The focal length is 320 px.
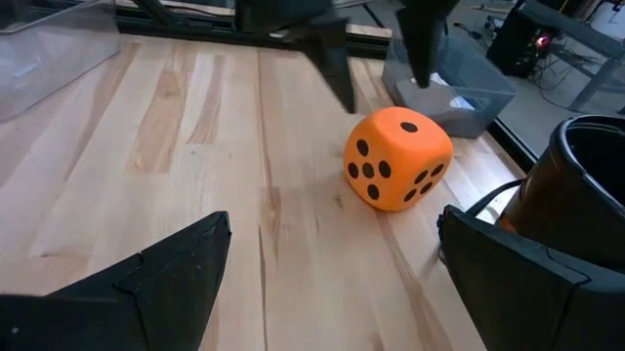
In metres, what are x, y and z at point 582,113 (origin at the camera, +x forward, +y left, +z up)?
(2.681, -2.312, 0.506)

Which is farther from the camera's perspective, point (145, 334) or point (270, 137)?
point (270, 137)

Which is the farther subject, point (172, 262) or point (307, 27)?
point (307, 27)

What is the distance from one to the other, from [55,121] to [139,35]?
253mm

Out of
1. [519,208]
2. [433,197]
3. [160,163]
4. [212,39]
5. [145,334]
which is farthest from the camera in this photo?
[212,39]

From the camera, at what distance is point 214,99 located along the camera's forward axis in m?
0.43

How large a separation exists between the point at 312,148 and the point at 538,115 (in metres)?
2.88

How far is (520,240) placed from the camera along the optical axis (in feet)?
0.26

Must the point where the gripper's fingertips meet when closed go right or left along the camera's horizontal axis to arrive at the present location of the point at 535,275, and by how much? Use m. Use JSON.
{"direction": "right", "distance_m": 0.037}

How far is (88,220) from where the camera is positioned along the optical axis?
268mm

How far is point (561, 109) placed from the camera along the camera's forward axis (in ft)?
8.90

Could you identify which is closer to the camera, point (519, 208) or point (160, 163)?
point (519, 208)

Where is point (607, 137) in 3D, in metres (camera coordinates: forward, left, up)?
(0.277, -0.261, 0.031)

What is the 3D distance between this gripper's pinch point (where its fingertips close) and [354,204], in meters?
0.23

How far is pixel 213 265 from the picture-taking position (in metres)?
0.09

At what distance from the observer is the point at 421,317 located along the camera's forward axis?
0.26 meters

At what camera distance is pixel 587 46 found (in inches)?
105.35

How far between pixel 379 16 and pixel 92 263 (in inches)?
145.59

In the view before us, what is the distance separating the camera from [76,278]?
23.3 centimetres

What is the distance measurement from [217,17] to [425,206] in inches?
20.04

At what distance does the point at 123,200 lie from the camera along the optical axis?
289 millimetres

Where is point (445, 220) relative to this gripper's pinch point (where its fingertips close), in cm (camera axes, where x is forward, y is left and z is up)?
(-0.6, -3.3, 0.3)

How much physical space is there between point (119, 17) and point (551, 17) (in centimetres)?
357.8

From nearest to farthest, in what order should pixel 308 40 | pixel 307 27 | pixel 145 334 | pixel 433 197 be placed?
pixel 145 334 → pixel 307 27 → pixel 308 40 → pixel 433 197

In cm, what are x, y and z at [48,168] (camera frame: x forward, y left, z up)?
(30.0, 24.9, 0.5)

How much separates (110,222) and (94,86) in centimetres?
23.2

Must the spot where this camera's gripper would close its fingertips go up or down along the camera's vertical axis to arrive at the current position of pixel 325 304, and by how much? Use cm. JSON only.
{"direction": "down", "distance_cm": 8.5}
